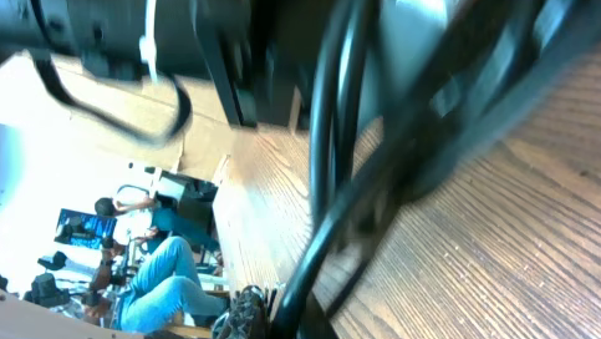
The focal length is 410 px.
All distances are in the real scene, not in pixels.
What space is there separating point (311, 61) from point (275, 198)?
0.515 metres

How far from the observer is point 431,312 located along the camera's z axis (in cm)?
29.3

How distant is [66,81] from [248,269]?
0.549m

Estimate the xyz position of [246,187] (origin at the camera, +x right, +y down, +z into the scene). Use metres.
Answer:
(-0.102, 0.034, 0.764)

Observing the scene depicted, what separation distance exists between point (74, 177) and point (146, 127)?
116.18 inches

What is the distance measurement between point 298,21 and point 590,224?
0.195 m

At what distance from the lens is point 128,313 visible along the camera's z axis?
1907mm

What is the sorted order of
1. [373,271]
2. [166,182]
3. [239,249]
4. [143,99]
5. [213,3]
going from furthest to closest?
[166,182]
[143,99]
[239,249]
[373,271]
[213,3]

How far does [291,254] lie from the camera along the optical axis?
0.522 metres

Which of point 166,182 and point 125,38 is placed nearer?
point 125,38

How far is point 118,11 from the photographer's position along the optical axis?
11.2cm

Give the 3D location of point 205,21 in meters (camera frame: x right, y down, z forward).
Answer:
(-0.025, -0.039, 0.106)

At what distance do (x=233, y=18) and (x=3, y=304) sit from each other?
350mm

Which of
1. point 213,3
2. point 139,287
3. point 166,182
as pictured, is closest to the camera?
point 213,3

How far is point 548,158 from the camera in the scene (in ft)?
0.800

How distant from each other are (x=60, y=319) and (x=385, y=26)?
15.45 inches

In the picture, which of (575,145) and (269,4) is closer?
(269,4)

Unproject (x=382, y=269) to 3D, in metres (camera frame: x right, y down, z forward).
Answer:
(0.071, 0.087, 0.353)

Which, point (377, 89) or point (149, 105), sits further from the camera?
point (149, 105)

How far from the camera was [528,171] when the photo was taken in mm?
253

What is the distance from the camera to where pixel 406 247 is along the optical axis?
1.094 feet

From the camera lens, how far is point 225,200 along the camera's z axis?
0.883 meters

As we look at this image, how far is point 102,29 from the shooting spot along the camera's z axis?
0.381 ft
